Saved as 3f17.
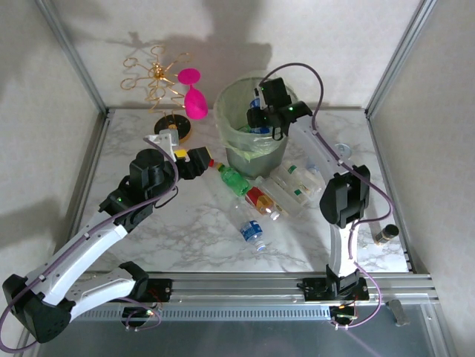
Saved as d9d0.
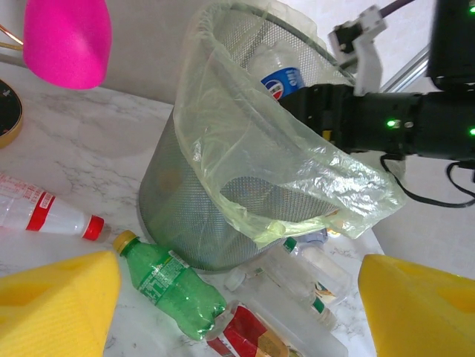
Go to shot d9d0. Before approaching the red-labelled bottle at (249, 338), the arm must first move 1.2 cm to the right and 26.7 cm down.
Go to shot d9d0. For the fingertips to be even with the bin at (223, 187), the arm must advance 16.5 cm.
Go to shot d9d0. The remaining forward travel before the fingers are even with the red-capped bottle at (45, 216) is 18.8 cm.
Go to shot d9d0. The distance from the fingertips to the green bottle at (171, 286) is 27.5 cm.
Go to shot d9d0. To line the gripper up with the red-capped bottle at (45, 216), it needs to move 22.0 cm to the left.
